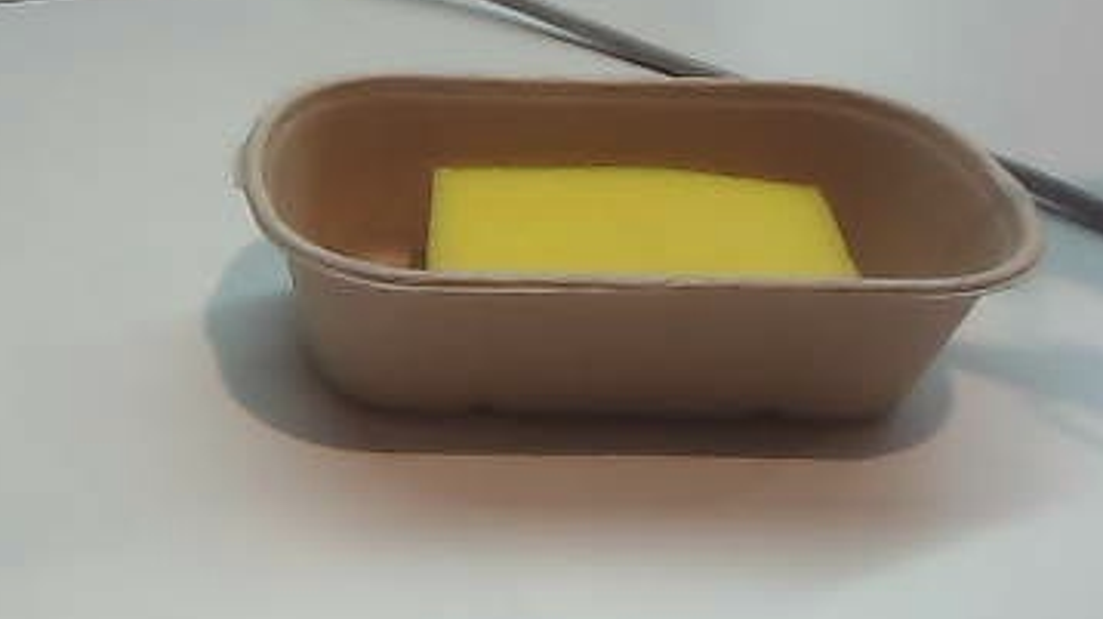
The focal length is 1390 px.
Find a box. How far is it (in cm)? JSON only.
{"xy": [630, 343], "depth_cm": 31.1}
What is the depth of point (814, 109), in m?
0.377
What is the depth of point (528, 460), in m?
0.330
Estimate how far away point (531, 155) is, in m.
0.381
